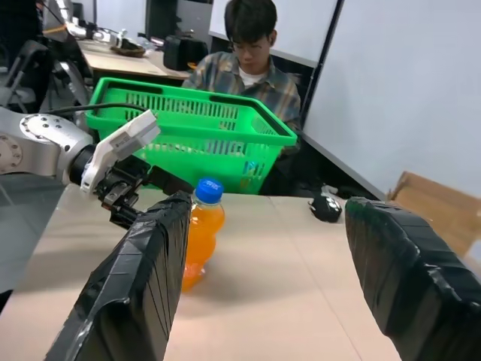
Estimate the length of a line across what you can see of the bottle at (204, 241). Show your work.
Real size ≈ 13.2 cm
Edge pixels: (200, 279), (211, 179)
Apparent size = sqrt((211 - 200)^2 + (279 - 179)^2) = 101 px
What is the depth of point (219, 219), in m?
0.366
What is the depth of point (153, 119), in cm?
31.5
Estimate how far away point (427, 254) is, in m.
0.062
